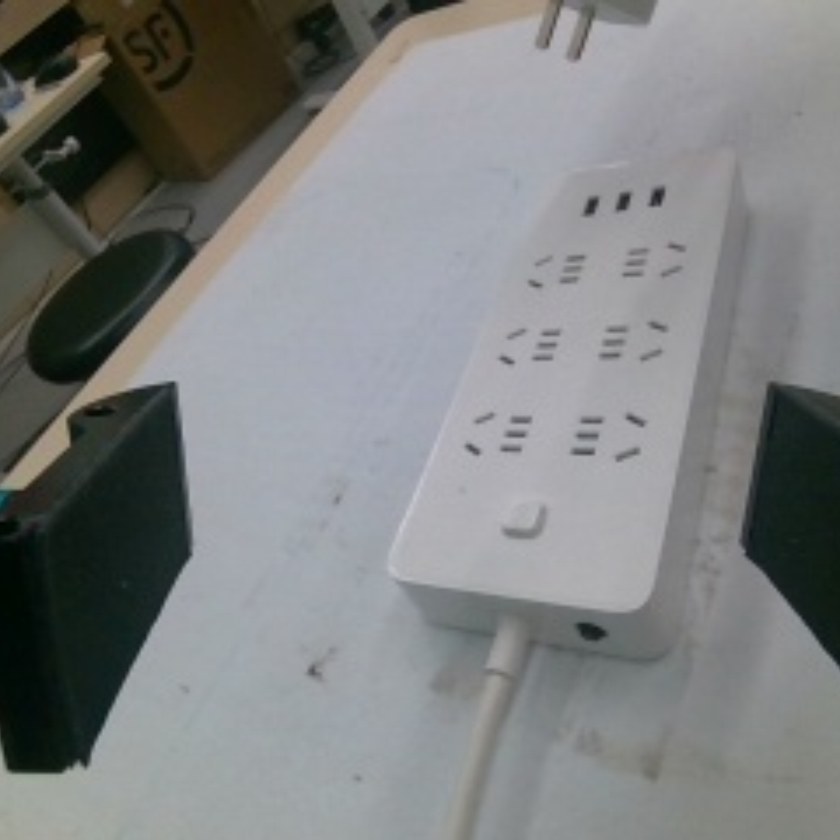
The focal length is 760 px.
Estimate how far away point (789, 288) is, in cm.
29.0
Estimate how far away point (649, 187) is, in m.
0.319
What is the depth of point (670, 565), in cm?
21.6
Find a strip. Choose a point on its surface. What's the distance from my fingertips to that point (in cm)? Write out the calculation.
Where the fingertips would meet: at (464, 470), depth ≈ 11.4 cm
Strip: at (586, 404), depth ≈ 25.6 cm
Ahead = object depth - fingertip depth = 25.6 - 11.4 = 14.2 cm
Right of the fingertips ≈ 5.3 cm
Down from the fingertips ≈ -1.3 cm
Distance = sqrt(ahead^2 + right^2 + down^2) = sqrt(14.2^2 + 5.3^2 + (-1.3)^2) = 15.2 cm
